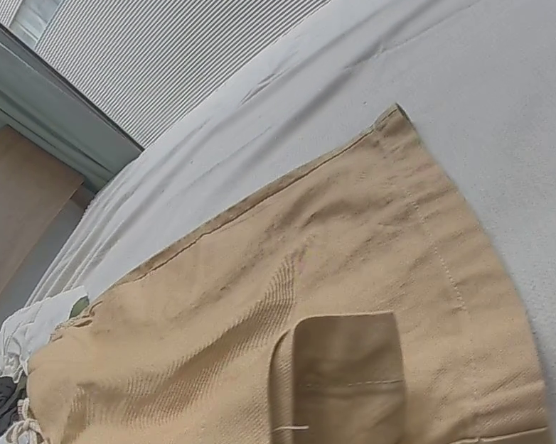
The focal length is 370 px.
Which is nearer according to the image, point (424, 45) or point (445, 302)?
point (445, 302)

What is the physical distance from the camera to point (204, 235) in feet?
1.129

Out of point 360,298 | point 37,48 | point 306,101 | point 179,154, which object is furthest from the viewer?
point 37,48

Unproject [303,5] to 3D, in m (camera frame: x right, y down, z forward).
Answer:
(0.087, -0.636, 1.029)

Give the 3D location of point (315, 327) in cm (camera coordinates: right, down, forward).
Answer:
(1.0, 2.8, 9.5)

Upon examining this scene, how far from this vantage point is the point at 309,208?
24.9 centimetres

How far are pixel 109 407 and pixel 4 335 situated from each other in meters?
0.505

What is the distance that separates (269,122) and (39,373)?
0.365 meters

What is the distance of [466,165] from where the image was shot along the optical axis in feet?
0.614

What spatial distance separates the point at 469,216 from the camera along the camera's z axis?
0.513ft

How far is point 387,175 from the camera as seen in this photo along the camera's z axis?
0.708ft

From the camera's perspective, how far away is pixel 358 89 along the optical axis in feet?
1.123

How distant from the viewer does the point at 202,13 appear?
1.066 metres

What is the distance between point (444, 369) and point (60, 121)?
4.633ft

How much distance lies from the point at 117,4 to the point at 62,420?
1264 millimetres

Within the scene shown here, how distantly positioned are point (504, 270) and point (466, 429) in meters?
0.063

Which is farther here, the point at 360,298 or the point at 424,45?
the point at 424,45

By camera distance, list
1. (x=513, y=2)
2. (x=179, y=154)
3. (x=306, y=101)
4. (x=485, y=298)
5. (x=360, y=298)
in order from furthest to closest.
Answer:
1. (x=179, y=154)
2. (x=306, y=101)
3. (x=513, y=2)
4. (x=360, y=298)
5. (x=485, y=298)

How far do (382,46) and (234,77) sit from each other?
25.94 inches

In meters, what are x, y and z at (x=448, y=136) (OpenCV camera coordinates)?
(0.101, -0.052, 0.212)

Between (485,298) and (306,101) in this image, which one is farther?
(306,101)

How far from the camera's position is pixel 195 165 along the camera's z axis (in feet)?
1.806

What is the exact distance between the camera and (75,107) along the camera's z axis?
117.1cm
